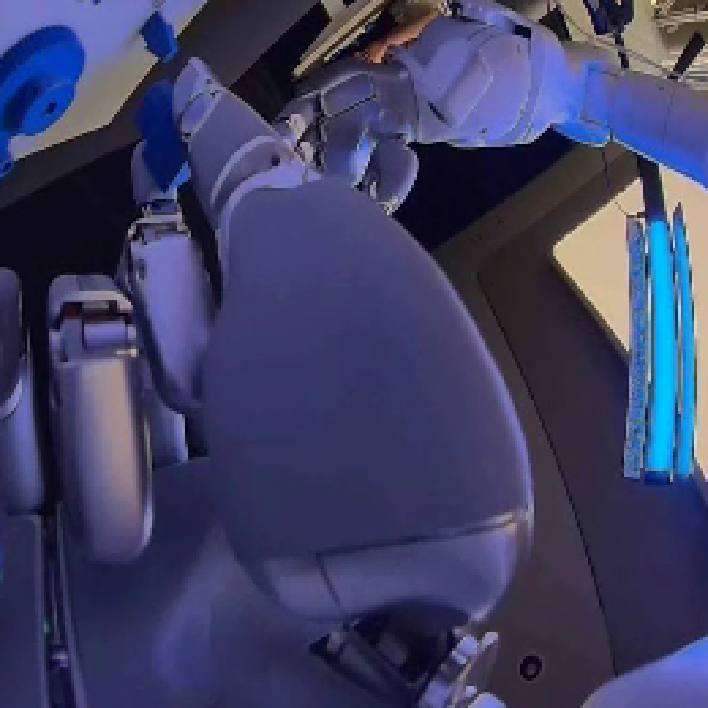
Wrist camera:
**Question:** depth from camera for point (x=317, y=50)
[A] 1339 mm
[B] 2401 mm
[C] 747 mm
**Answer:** [A]

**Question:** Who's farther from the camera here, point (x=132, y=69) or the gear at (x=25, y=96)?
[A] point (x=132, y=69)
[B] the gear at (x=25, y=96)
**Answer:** [A]

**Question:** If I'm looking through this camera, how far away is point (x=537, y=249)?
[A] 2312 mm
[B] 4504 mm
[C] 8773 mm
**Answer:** [A]

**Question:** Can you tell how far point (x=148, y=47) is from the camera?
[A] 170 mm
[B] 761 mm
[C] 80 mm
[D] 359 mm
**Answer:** [A]

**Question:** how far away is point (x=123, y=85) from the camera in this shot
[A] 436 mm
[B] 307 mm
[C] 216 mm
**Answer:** [C]

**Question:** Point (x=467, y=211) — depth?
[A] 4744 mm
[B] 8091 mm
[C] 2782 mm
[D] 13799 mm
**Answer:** [C]

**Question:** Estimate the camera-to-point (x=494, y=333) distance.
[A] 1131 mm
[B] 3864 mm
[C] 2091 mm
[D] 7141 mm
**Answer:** [C]

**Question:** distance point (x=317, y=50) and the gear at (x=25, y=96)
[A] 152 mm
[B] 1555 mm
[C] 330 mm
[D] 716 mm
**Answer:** [B]

